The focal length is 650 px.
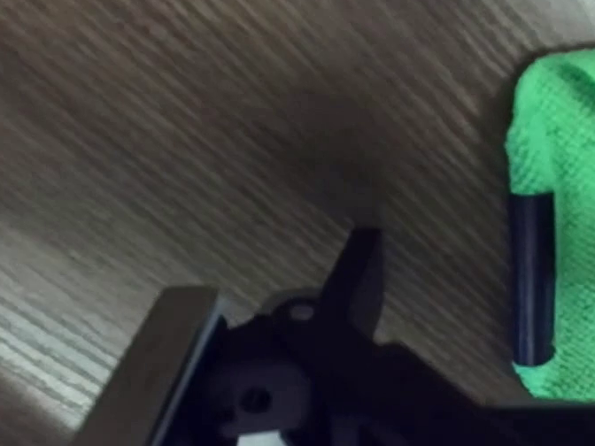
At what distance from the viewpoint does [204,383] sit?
10.4 centimetres

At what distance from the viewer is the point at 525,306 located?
0.482 feet

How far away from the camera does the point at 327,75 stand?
5.55 inches

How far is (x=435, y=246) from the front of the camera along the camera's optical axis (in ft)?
0.505

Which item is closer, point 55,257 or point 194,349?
point 194,349

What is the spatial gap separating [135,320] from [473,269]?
0.083m

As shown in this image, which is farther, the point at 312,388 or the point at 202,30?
the point at 202,30

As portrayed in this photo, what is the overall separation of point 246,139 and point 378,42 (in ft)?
0.119

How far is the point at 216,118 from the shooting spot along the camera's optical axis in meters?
0.146

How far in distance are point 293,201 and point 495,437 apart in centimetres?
8.5

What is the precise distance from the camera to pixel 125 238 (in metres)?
0.158

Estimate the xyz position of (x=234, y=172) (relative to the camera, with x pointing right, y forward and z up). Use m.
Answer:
(-0.014, 0.150, 0.012)

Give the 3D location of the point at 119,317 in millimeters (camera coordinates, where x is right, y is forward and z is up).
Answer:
(-42, 166, -22)

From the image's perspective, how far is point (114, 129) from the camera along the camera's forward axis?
0.487 ft

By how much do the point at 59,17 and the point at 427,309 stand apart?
0.343ft

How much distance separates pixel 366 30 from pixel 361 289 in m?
0.055

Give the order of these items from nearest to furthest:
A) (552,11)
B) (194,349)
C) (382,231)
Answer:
(194,349) → (552,11) → (382,231)

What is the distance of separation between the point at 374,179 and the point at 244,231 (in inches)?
1.29

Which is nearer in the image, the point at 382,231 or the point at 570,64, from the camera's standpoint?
the point at 570,64

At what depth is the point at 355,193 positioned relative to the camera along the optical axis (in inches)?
5.92

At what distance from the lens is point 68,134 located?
0.490ft

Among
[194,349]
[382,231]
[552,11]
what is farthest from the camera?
[382,231]

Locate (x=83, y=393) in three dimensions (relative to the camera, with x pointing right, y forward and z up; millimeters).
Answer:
(-52, 174, -42)
